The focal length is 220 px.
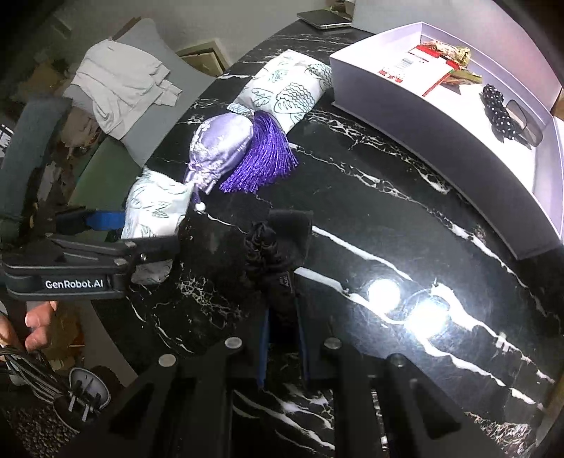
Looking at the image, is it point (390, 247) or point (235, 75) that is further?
point (235, 75)

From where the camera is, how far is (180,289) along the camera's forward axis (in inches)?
6.73

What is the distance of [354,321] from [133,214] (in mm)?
182

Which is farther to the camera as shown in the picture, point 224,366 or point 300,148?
point 300,148

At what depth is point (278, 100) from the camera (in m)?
0.158

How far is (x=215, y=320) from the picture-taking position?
15.6 cm

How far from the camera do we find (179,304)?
0.550 feet

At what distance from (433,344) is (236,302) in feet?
0.487

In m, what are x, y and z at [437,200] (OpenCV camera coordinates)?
(0.122, -0.033, 0.134)

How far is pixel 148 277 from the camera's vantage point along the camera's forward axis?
0.149 m

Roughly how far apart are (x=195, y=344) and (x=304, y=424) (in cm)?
10.7

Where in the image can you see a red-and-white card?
(419, 70)

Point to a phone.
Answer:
(324,17)

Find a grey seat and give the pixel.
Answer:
(141,38)

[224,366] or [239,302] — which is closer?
[224,366]

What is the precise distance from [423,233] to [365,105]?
0.376ft

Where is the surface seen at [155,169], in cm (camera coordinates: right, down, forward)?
(-15.3, -8.9, 22.3)

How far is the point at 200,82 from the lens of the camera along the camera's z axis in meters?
0.667

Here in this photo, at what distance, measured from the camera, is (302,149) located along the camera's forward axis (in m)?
0.174

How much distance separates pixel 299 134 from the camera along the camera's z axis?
0.587ft
